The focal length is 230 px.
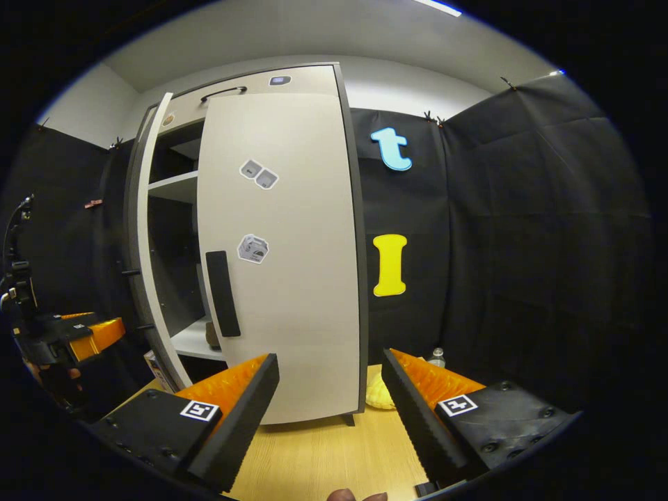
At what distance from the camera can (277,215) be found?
0.341m

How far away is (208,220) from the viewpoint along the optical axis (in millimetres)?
303

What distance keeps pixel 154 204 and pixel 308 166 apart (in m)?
0.439

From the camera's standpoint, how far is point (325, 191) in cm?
36.3

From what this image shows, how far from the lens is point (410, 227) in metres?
1.084

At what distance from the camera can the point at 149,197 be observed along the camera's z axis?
16.21 inches

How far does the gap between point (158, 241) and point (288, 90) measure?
528mm

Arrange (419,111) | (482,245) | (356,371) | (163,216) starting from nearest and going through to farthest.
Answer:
(356,371), (163,216), (482,245), (419,111)

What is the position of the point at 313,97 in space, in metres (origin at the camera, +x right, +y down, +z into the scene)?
(-0.036, -0.352, 0.349)

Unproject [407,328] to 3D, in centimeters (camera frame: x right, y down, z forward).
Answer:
(41.3, 48.4, 111.9)

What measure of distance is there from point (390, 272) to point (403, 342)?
0.485m

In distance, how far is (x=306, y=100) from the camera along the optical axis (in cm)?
34.4

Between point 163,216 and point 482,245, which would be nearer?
point 163,216

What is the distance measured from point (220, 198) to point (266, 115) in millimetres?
197

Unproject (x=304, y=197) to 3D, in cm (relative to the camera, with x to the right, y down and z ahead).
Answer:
(-4.8, -9.9, 35.4)

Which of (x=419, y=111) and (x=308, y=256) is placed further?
(x=419, y=111)

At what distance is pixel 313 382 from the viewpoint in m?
0.373

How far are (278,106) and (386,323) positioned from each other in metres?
1.136

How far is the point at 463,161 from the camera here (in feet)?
3.107

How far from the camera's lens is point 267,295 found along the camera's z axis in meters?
0.341

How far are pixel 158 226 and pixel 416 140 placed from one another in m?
1.293

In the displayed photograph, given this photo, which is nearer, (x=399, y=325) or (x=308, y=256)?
(x=308, y=256)

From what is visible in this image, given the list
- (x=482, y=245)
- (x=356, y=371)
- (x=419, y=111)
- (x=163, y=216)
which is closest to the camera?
(x=356, y=371)
